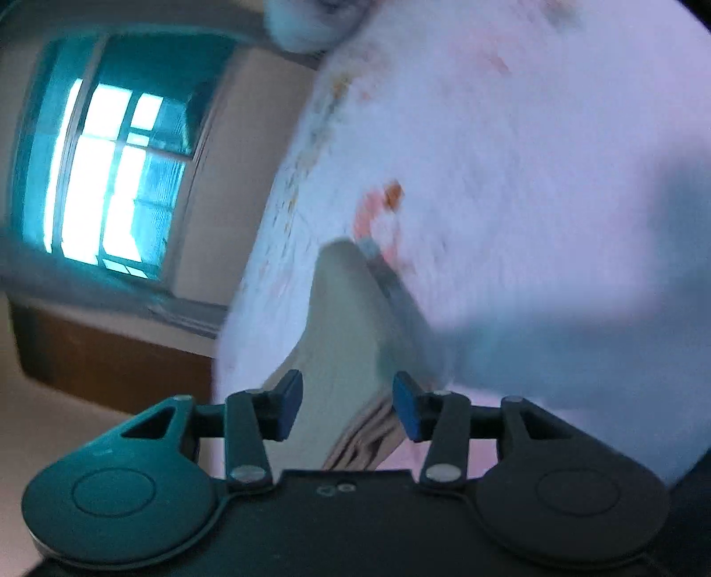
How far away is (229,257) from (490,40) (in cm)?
185.9

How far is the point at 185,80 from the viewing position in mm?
1406

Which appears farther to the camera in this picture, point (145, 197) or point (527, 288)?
point (145, 197)

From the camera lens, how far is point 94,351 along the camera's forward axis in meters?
1.904

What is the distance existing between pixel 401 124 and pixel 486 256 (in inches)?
8.33

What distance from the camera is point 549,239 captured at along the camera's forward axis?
136mm

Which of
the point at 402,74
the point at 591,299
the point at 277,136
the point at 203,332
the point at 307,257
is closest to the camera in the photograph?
the point at 591,299

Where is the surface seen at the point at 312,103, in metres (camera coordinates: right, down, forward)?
(-0.129, -0.666, 0.951)

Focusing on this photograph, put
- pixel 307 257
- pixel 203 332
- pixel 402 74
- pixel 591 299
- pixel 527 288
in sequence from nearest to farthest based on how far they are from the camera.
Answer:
pixel 591 299 < pixel 527 288 < pixel 402 74 < pixel 307 257 < pixel 203 332

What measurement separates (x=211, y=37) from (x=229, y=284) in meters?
1.528

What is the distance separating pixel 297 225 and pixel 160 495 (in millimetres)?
604

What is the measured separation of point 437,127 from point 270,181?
1622 millimetres

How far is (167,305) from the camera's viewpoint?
5.953 ft

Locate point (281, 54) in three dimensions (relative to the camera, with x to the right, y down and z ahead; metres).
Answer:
(-0.369, -1.309, 1.348)

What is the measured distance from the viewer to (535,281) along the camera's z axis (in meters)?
0.140

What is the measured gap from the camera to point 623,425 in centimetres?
8.4

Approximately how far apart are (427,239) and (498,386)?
0.400 ft

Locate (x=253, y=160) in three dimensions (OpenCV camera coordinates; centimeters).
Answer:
(-52.9, -77.3, 162.1)

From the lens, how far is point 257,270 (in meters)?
0.971

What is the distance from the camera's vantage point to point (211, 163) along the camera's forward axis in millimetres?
1584

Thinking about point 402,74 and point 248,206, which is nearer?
point 402,74

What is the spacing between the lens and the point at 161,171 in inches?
64.18
